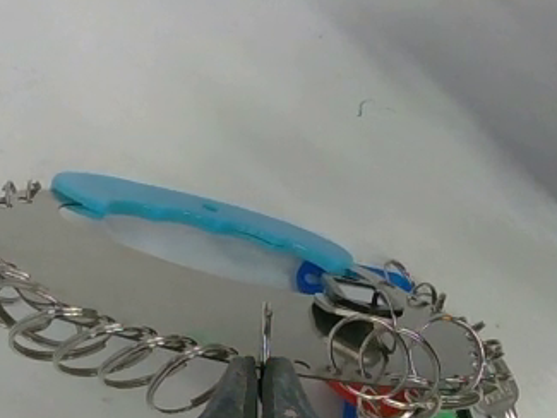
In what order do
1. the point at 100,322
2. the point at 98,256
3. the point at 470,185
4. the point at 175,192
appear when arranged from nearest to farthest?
the point at 100,322
the point at 98,256
the point at 175,192
the point at 470,185

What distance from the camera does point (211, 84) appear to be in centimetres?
29.9

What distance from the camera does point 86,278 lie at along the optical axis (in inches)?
7.13

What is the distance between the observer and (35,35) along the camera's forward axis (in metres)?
0.299

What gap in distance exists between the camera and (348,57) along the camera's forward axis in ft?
1.033

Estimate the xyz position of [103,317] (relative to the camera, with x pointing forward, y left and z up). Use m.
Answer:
(0.170, 0.045, -0.028)

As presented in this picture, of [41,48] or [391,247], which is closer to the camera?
[391,247]

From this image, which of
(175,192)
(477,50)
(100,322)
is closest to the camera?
(100,322)

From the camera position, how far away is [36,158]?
274 mm

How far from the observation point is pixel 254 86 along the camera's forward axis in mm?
302

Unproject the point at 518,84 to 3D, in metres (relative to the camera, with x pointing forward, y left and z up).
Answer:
(0.320, -0.112, 0.057)

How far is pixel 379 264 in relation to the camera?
0.272m

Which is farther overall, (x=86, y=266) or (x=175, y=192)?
(x=175, y=192)

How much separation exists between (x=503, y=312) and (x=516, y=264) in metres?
0.023

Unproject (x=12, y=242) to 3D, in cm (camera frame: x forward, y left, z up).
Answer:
(18.8, 7.5, -1.0)

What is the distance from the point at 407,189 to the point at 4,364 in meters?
0.175

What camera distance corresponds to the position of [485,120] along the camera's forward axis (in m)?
0.309

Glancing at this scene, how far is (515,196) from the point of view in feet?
0.965

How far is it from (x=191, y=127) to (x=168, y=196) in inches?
1.71

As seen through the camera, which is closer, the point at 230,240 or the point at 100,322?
the point at 100,322

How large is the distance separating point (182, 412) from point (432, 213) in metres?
0.132

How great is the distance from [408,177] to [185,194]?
3.79 inches

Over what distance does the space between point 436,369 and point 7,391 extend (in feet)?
0.496
